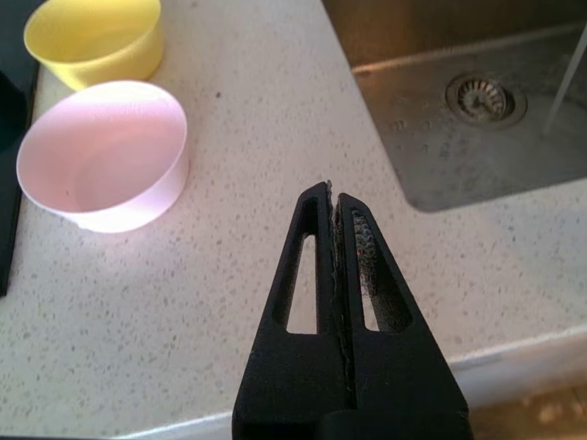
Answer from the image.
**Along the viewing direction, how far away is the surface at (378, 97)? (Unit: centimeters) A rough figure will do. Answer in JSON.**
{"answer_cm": 67}

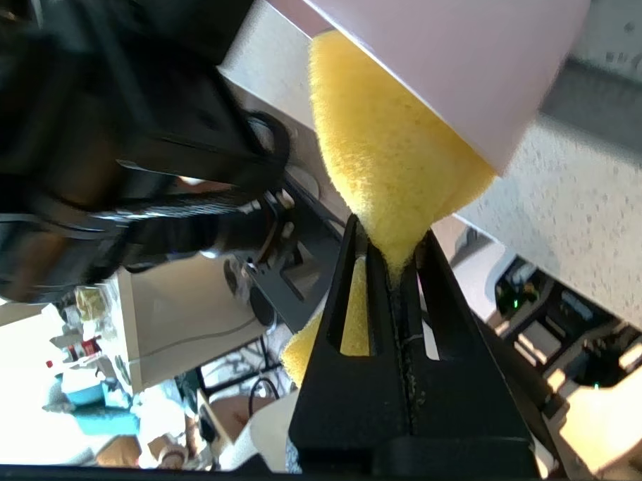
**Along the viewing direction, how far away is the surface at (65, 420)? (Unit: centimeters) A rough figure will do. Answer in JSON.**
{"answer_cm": 412}

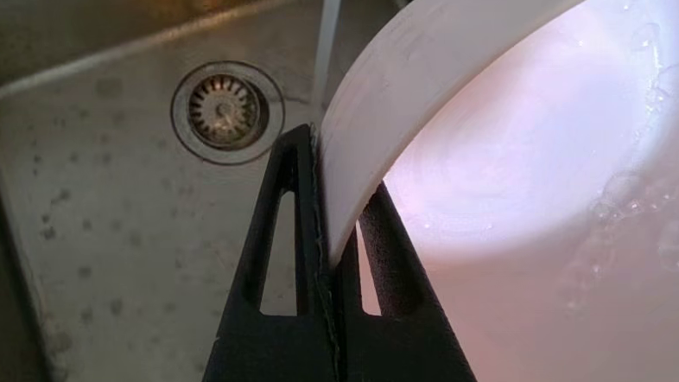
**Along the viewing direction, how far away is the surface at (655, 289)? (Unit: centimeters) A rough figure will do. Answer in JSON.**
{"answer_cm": 16}

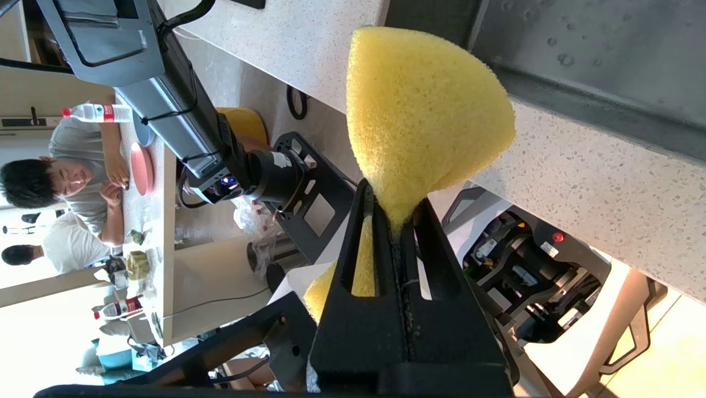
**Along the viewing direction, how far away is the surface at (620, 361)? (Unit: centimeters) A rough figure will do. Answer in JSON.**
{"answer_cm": 93}

